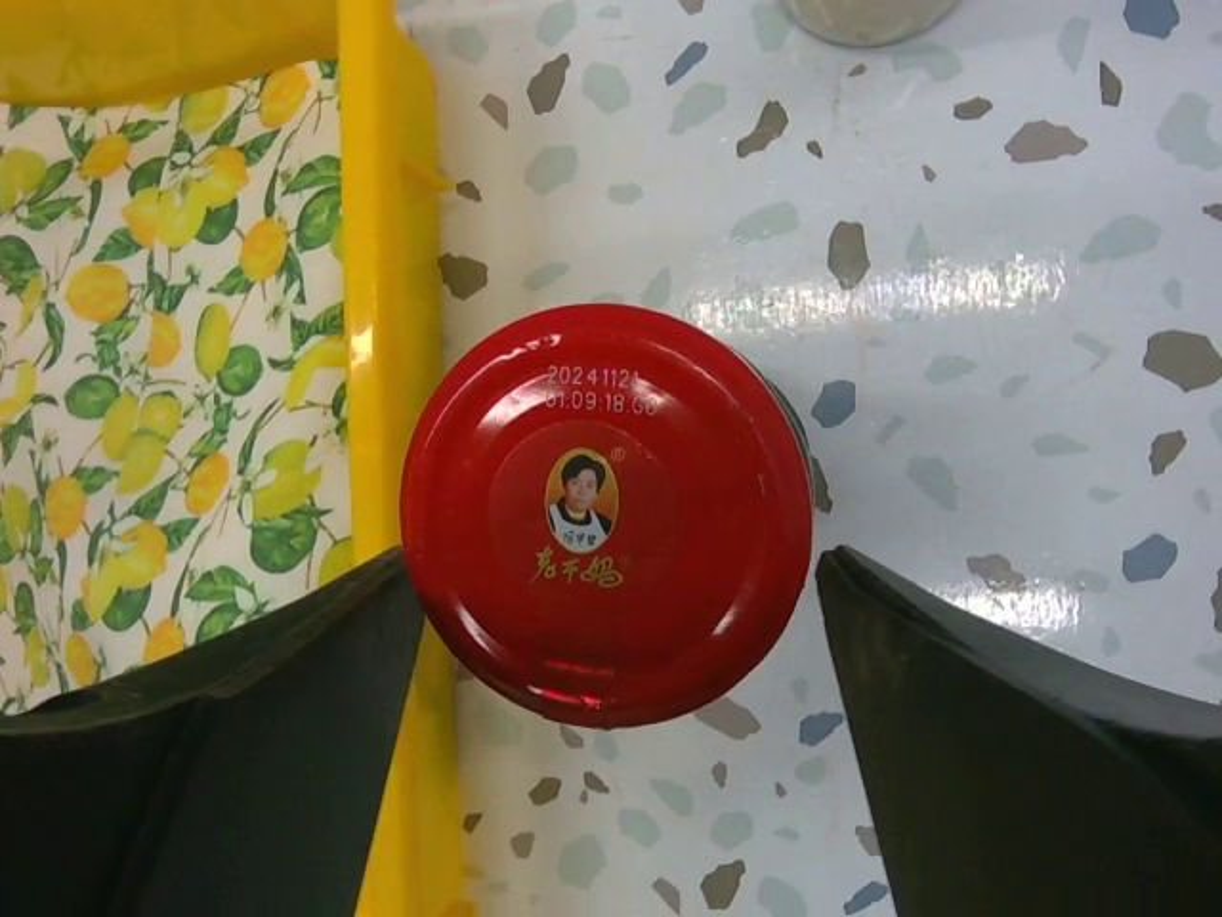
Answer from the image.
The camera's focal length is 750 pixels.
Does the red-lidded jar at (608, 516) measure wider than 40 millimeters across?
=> Yes.
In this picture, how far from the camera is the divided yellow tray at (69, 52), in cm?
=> 25.2 centimeters.
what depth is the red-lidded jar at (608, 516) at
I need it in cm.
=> 11.2 centimeters.
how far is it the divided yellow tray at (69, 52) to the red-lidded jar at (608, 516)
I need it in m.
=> 0.276 meters.
